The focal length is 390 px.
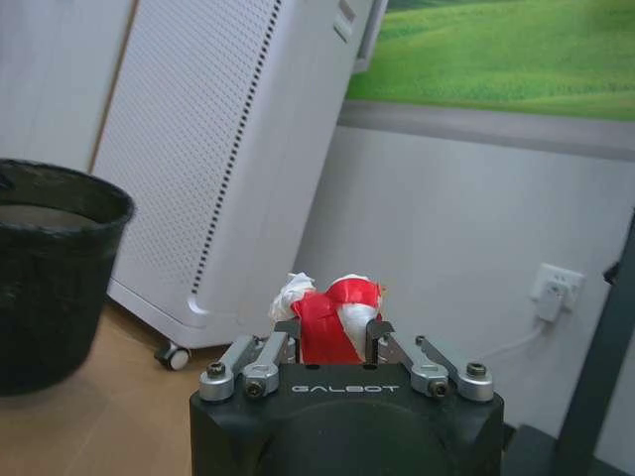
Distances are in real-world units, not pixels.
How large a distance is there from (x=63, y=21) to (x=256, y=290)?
1.104 m

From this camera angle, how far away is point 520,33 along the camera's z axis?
954 mm

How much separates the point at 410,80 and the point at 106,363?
40.46 inches

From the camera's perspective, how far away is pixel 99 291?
1.640 ft

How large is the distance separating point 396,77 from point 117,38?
780 millimetres

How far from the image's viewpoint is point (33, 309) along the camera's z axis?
1.434ft

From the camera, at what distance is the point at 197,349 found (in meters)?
0.915

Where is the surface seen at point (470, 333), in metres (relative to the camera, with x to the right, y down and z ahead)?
(0.379, 0.225, 0.932)

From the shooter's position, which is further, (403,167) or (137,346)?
(403,167)

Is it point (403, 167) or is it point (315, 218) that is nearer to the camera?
point (403, 167)

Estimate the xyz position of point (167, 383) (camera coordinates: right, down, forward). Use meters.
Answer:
(-0.278, 0.272, 0.736)

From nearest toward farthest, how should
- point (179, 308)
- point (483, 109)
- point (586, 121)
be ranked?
point (179, 308), point (586, 121), point (483, 109)

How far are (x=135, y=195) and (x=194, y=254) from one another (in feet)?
0.840

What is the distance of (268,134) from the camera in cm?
78.9

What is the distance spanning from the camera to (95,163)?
105.3 cm

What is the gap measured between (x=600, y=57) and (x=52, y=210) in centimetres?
113.6

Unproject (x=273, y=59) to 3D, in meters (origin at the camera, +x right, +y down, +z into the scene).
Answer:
(-0.078, -0.354, 0.754)

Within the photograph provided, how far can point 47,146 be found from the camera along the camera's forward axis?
119.6 centimetres

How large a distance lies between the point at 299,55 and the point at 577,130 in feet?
2.100

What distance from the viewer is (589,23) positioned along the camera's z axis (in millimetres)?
876

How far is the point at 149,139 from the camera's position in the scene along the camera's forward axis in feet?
3.020

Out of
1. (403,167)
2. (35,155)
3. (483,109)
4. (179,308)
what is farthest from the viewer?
(35,155)

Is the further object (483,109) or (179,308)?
(483,109)
